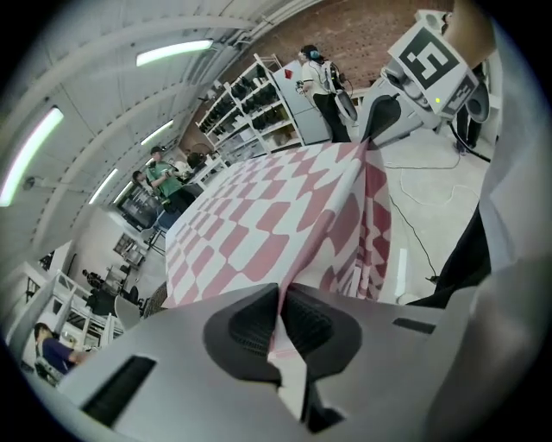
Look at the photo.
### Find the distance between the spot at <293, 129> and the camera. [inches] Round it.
Roughly 97 inches

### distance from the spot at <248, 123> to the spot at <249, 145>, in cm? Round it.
Roughly 66 centimeters

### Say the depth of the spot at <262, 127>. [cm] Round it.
Roughly 256 centimeters

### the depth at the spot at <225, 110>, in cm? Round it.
Roughly 255 centimeters

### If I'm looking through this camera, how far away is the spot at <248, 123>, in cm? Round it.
Roughly 255 centimeters

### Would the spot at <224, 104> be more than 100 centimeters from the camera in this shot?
Yes

